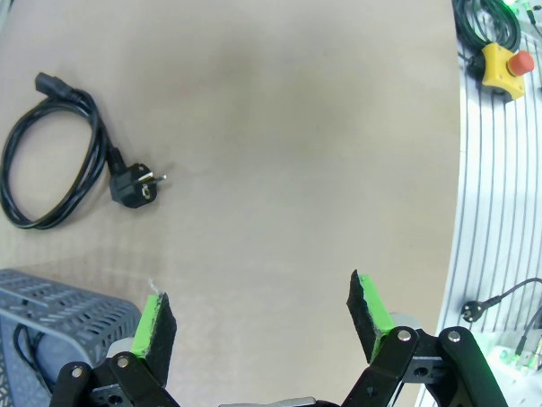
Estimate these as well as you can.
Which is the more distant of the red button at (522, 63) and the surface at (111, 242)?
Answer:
the red button at (522, 63)
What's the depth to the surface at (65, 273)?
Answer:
0.291 m
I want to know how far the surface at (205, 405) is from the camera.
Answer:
0.290 m
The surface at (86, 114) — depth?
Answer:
0.281 m
